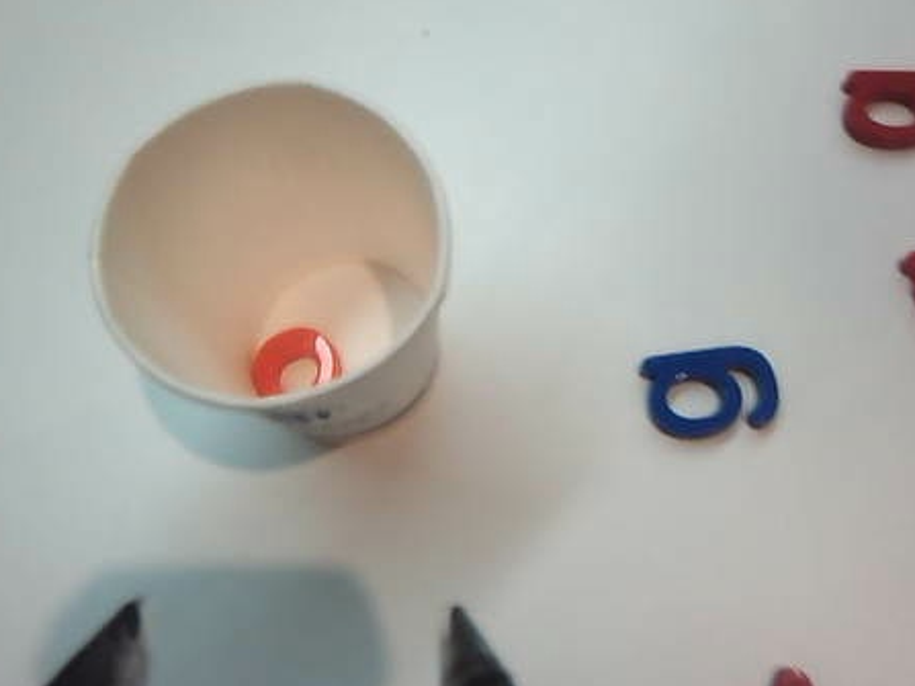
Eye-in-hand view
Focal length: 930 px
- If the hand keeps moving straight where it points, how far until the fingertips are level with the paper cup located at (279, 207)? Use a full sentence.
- The along-axis distance from the fingertips to the paper cup located at (279, 207) works out to 14.9 centimeters.
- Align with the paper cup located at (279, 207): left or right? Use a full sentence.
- Measured against the claw, the paper cup located at (279, 207) lies left.
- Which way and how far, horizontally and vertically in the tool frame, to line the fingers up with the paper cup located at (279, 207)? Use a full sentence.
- Aligning the claw with the paper cup located at (279, 207) in the gripper frame takes 1.8 centimeters to the left and 2.1 centimeters down.
